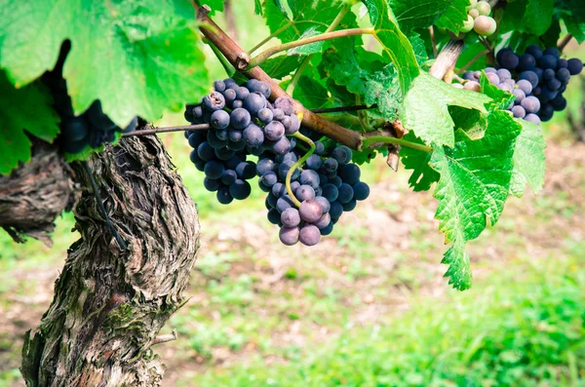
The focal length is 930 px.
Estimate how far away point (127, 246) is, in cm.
68.3
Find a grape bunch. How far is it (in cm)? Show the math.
Location: (274, 160)
Opposite edges: (188, 105), (340, 214)
Size in pixels = sqrt((340 - 188)^2 + (214 - 105)^2) = 187 px
Physical size: about 13.9 cm
Depth = focal length * physical size / size in pixels = 930 * 13.9 / 187 = 69.1 cm
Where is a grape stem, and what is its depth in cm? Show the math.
Location: (306, 42)
Opposite edges: (250, 60), (372, 28)
Size in pixels = sqrt((372 - 250)^2 + (60 - 28)^2) = 126 px
Physical size: about 8.9 cm
Depth = focal length * physical size / size in pixels = 930 * 8.9 / 126 = 65.7 cm
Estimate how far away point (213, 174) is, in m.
0.70
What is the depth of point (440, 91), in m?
0.68
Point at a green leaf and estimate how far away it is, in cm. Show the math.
Location: (473, 188)
Opposite edges: (449, 282), (496, 110)
Size in pixels = sqrt((496 - 449)^2 + (282 - 110)^2) = 178 px
Physical size: about 14.0 cm
Depth = focal length * physical size / size in pixels = 930 * 14.0 / 178 = 73.1 cm
